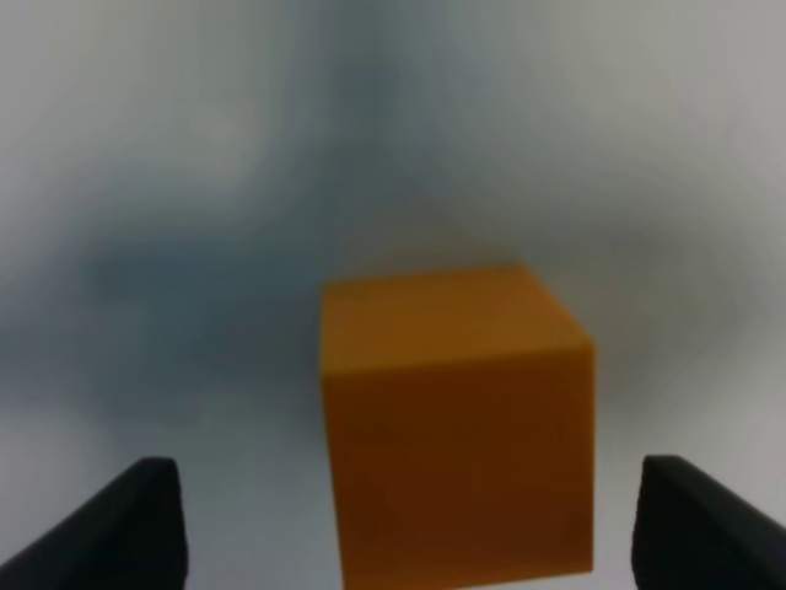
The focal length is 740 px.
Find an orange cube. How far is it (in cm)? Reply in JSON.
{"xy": [459, 374], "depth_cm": 9.7}
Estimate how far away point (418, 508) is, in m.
0.101
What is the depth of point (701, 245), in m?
0.133
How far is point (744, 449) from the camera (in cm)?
14.5
